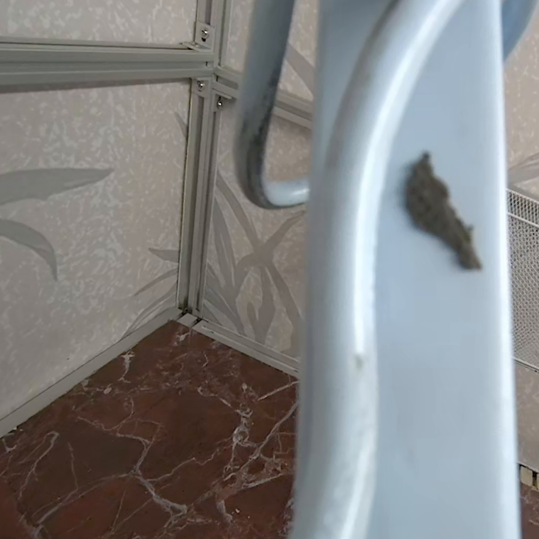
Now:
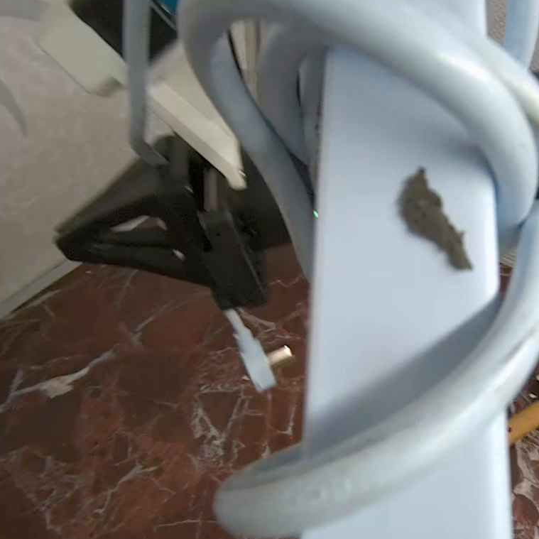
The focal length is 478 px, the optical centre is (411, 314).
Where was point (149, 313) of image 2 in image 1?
[53, 502]
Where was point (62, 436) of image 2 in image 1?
out of view
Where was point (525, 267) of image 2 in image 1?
moved
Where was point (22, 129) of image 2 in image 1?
out of view
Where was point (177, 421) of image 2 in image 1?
out of view
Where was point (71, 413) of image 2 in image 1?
out of view
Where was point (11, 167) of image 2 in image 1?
out of view
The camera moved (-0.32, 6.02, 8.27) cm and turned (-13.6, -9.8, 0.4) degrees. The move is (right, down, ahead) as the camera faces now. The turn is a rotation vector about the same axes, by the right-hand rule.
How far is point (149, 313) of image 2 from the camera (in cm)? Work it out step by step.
Match in image 1: (53, 502)
Lens distortion: small, but non-square pixels can throw off triangulation
Estimated depth ≈ 52.1 cm
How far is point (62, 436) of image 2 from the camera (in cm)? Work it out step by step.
Match in image 1: out of view, so can't triangulate
Estimated depth ≈ 41.9 cm
